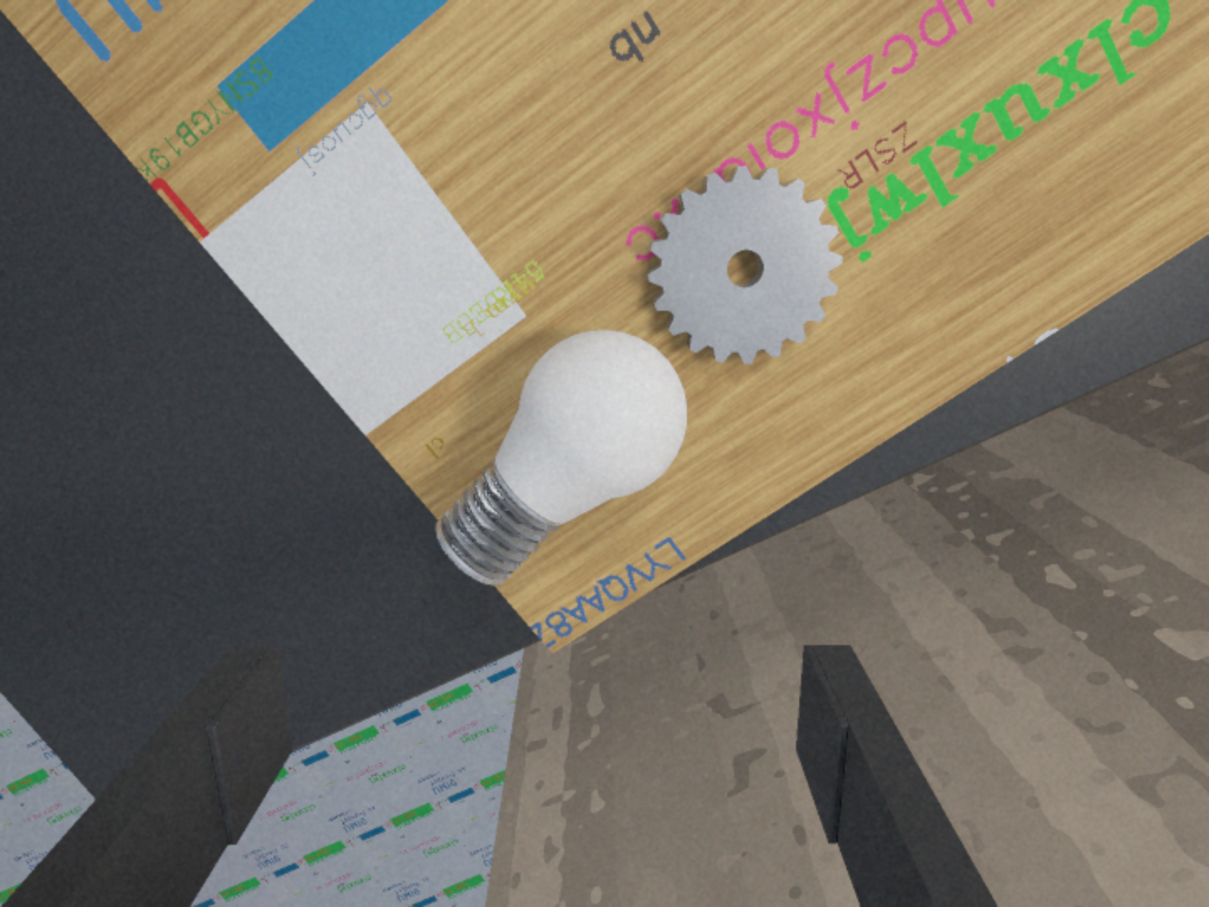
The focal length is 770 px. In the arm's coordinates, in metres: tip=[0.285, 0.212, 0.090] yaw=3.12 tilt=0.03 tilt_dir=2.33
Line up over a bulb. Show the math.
Bulb: pixel (568, 449)
Where the gripper would land: (563, 480)
Offset right in the picture ≈ 0.002 m
Offset up in the picture ≈ 0.009 m
Picture right, in the arm's axes = (cos(yaw), sin(yaw)) = (cos(3.12), sin(3.12)) = (-1.000, 0.022)
Picture up, in the arm's axes = (-sin(yaw), cos(yaw)) = (-0.022, -1.000)
Move = offset right × picture right + offset up × picture up = 0.002 × (-1.000, 0.022) + 0.009 × (-0.022, -1.000) = (-0.002, -0.009) m
Goal = tip + move = (0.285, 0.212) + (-0.002, -0.009) = (0.283, 0.203) m
Distance to move = √((-0.002)² + (-0.009)²) = 0.009 m
Lined up before the move (within 0.02 m)? 0.009 < 0.02, so yes
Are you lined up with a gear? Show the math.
Gear: pixel (776, 249)
Where the gripper would land: (563, 480)
Offset right in the picture ≈ 0.057 m
Offset up in the picture ≈ 0.053 m
Picture right, in the arm's axes = (cos(yaw), sin(yaw)) = (cos(3.12), sin(3.12)) = (-1.000, 0.022)
Picture up, in the arm's axes = (-sin(yaw), cos(yaw)) = (-0.022, -1.000)
Move = offset right × picture right + offset up × picture up = 0.057 × (-1.000, 0.022) + 0.053 × (-0.022, -1.000) = (-0.058, -0.052) m
Goal = tip + move = (0.285, 0.212) + (-0.058, -0.052) = (0.227, 0.160) m
Distance to move = √((-0.058)² + (-0.052)²) = 0.078 m
Lined up (within 0.02 m)? 0.078 ≥ 0.02, so no
